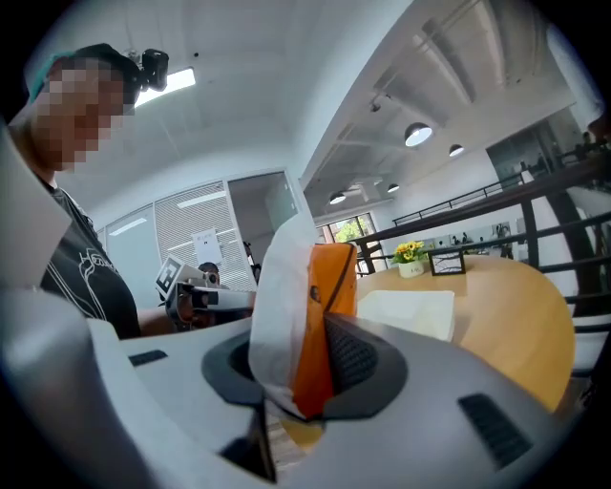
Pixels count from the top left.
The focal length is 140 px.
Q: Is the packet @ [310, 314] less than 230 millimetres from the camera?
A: Yep
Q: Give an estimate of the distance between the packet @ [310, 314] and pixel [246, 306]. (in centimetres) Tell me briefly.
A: Pixel [246, 306] lies at a distance from the packet @ [310, 314] of about 14.2 centimetres.
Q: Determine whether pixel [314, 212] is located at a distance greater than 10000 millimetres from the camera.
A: Nope
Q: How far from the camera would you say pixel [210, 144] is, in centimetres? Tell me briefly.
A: Pixel [210, 144] is at a depth of 161.6 centimetres.
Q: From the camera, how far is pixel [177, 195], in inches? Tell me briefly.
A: Relative to the camera, pixel [177, 195] sits at a depth of 56.0 inches.
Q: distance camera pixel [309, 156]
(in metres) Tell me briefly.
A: The camera sees pixel [309, 156] at a depth of 1.575 metres.
